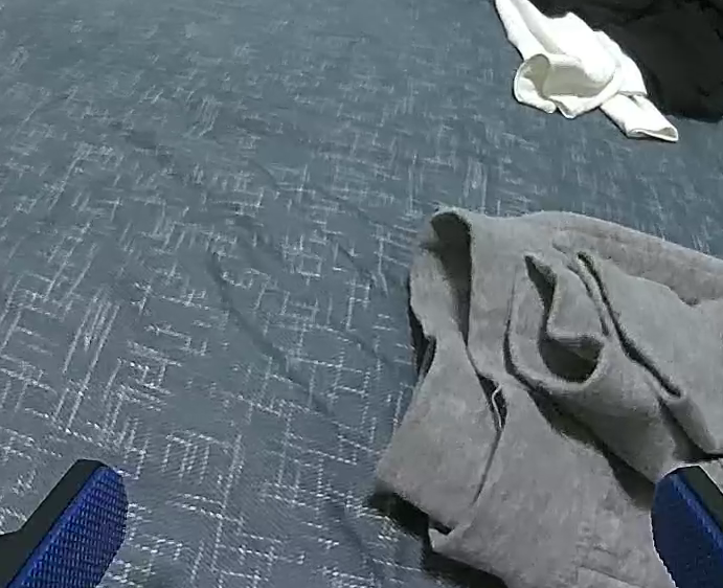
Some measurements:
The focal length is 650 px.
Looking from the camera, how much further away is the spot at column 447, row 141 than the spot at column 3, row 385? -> About 0.158 meters
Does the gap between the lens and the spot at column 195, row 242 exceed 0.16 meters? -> Yes
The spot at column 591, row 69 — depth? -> About 0.422 meters
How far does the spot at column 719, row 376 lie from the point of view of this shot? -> About 0.211 meters
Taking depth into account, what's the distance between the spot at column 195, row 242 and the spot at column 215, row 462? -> About 0.090 meters
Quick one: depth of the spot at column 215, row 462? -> About 0.190 meters
